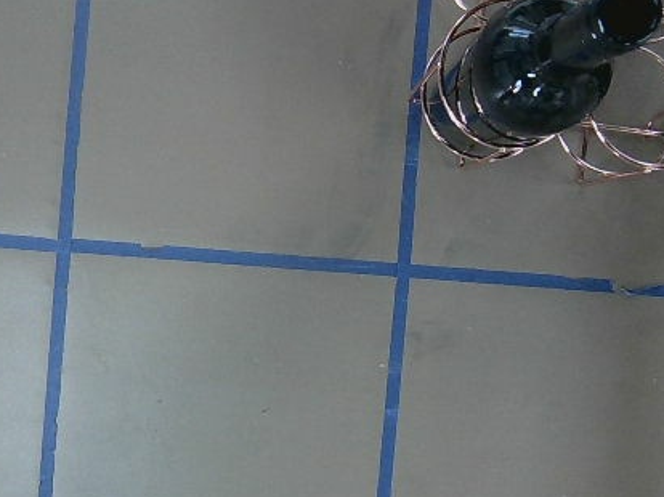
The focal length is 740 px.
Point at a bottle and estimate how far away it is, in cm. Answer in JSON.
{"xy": [533, 74], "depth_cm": 35.5}
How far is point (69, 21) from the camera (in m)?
0.524
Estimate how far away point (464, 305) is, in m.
0.536
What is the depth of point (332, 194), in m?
0.532
